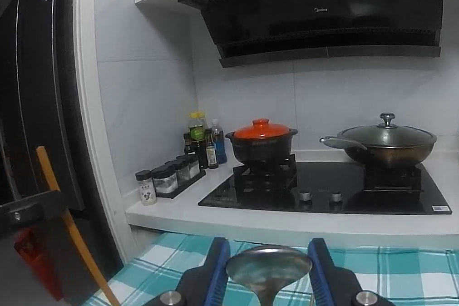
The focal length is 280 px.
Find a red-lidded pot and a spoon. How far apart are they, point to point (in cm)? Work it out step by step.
Red-lidded pot: at (263, 142), depth ≈ 87.8 cm
Spoon: at (265, 269), depth ≈ 11.1 cm
Difference in the image plane ≈ 13.1 cm
Depth difference = 87.8 − 11.1 = 76.7 cm
Total distance = √(difference in the image plane² + depth difference²) = √(13.1² + 76.7²) = 77.8 cm
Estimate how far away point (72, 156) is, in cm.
75.5
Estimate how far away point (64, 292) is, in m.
1.287
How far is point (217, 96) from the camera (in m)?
1.237
